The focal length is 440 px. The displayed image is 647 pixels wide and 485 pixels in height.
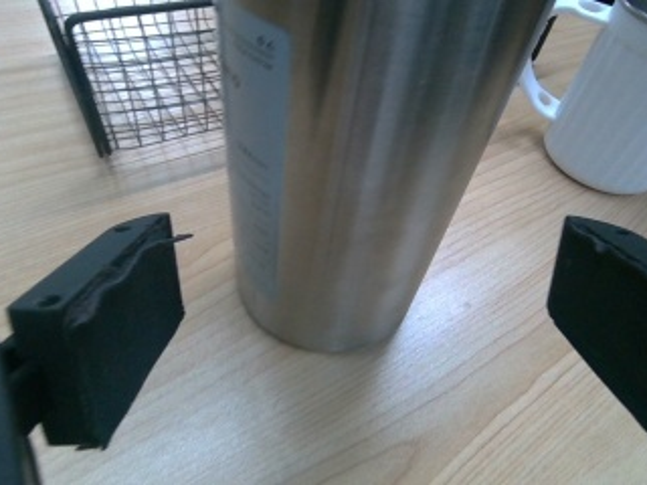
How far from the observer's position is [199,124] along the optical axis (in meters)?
0.29

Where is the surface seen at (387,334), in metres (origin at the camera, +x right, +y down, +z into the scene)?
(0.029, 0.042, 0.199)

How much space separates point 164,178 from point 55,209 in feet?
0.18

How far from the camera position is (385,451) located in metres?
0.17

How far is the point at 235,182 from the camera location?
14.2 centimetres

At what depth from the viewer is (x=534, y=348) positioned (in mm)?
202

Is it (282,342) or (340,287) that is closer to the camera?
(340,287)

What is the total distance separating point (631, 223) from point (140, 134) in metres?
0.31

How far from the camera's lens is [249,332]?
19.5cm

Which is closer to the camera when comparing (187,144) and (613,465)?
(613,465)

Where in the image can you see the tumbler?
[364, 160]

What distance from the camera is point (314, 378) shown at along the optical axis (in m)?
0.18

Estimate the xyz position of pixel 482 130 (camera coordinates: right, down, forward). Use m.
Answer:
(0.043, -0.030, 0.116)

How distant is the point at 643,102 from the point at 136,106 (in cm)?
30.6

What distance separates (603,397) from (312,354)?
0.429 feet

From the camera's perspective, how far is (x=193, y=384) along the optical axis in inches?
6.97

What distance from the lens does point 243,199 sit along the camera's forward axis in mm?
143

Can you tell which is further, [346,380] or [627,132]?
[627,132]

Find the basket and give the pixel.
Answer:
(146, 77)
